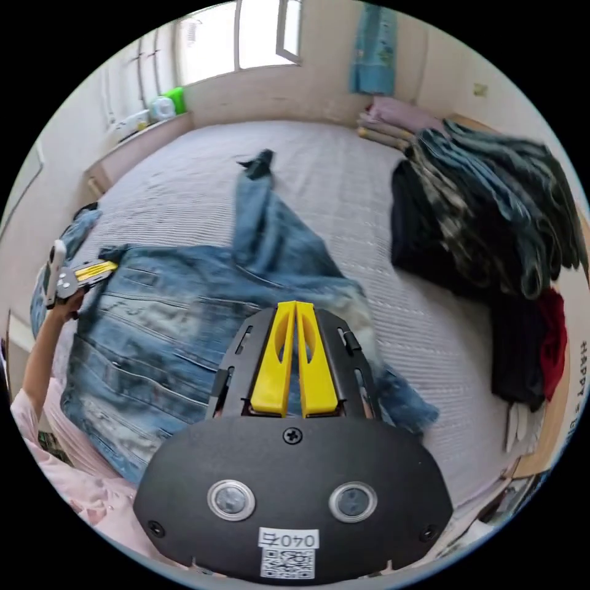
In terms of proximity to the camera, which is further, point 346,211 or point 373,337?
point 346,211

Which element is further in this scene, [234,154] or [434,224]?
[234,154]

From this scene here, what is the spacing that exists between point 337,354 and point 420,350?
0.239 metres

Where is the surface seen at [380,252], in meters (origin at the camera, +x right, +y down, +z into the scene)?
(0.163, -0.097, 0.309)

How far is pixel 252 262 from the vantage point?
262 mm

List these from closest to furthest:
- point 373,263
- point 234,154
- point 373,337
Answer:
point 373,337
point 373,263
point 234,154

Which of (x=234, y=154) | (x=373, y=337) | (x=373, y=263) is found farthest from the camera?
(x=234, y=154)

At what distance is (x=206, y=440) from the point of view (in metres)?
0.039

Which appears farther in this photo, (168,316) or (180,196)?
(180,196)

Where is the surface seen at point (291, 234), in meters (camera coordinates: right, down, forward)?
(-0.010, -0.123, 0.300)

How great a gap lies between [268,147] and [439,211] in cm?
72.9

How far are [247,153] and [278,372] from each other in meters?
0.812

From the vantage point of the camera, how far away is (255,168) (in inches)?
14.94

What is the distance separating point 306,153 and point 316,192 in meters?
0.334

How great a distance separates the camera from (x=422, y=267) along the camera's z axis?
26.4cm

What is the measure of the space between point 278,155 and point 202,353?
0.719 m

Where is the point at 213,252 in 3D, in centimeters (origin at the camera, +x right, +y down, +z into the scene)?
(-14.7, -8.7, 27.6)

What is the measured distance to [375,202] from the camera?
0.390 metres

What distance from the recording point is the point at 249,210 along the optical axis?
0.308 m

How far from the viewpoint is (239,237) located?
0.910ft

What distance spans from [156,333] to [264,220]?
0.880 feet

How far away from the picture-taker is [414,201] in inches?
10.48

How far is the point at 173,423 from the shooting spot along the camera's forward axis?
161 millimetres
